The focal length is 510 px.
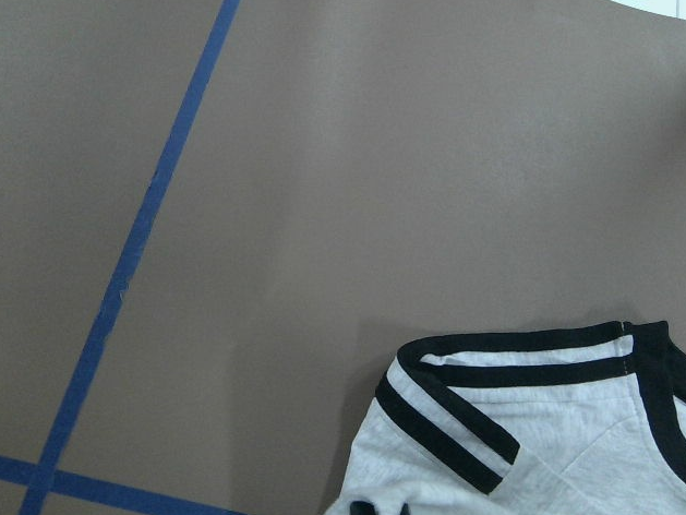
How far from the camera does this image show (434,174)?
312mm

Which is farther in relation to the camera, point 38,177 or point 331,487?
point 38,177

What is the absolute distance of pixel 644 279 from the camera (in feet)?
1.03

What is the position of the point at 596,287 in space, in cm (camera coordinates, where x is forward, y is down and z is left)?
(30.7, 1.8, -15.3)

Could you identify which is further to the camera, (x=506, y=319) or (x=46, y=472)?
(x=506, y=319)

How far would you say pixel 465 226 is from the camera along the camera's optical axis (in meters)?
0.30

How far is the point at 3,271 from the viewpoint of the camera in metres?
0.26

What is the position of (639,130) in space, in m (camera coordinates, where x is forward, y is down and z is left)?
(0.346, -0.087, -0.203)

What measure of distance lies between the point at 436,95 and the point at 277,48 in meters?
0.10

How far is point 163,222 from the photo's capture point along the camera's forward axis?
0.28 meters

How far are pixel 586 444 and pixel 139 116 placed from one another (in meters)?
0.31

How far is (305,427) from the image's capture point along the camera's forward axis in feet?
0.85

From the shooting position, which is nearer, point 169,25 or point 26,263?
point 26,263

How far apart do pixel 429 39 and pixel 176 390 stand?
26.8 cm

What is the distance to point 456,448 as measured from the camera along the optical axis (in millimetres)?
262

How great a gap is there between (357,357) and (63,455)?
149mm

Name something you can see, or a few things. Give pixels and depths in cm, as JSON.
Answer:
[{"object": "striped sleeves", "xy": [485, 432], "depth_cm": 26.6}]

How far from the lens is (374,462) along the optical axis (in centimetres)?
25.4
